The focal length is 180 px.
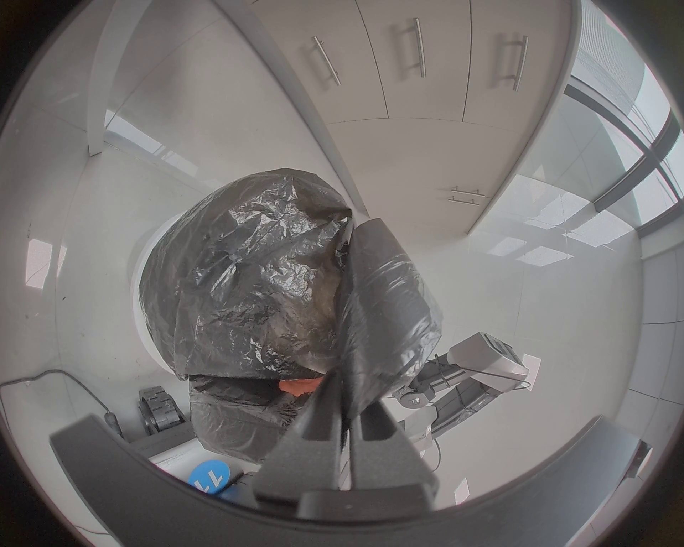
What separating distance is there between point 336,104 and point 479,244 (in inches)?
41.83

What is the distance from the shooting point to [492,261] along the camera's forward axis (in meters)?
0.926

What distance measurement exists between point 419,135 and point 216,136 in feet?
1.972

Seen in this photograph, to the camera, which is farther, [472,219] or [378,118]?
[472,219]

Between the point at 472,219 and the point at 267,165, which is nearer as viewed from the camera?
the point at 267,165

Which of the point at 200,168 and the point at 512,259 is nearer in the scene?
the point at 200,168

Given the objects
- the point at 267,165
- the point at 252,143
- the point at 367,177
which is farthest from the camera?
the point at 367,177

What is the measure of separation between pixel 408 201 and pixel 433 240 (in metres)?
0.325

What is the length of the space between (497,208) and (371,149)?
0.956 m

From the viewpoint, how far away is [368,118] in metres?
0.494

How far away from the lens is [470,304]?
93.8cm

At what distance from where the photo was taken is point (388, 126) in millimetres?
503

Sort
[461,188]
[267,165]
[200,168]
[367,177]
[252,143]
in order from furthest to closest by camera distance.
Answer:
[367,177] > [461,188] > [267,165] > [252,143] > [200,168]

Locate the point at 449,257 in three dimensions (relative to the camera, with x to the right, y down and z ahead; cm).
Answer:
(65.2, -10.1, 102.4)

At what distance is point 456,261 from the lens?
1005 mm

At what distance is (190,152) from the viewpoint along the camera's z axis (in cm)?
29.1

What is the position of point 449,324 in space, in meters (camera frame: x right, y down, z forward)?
(0.621, 0.293, 0.963)

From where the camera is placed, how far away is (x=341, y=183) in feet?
3.436

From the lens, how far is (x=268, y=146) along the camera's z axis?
0.493 metres

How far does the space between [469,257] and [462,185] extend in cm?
51.2

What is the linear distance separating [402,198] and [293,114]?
65.1 cm

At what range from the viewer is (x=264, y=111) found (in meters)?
0.424

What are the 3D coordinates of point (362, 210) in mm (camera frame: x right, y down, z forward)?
(145, -457, 1284)
